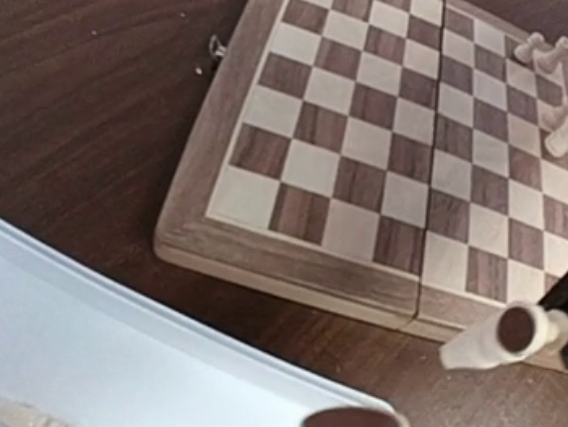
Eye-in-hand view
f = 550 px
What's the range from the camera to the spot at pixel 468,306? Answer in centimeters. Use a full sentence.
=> The distance from the camera to the spot at pixel 468,306 is 29.3 cm.
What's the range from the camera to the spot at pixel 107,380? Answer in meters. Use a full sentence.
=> The camera sees the spot at pixel 107,380 at a depth of 0.251 m.
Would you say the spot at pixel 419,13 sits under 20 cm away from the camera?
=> No
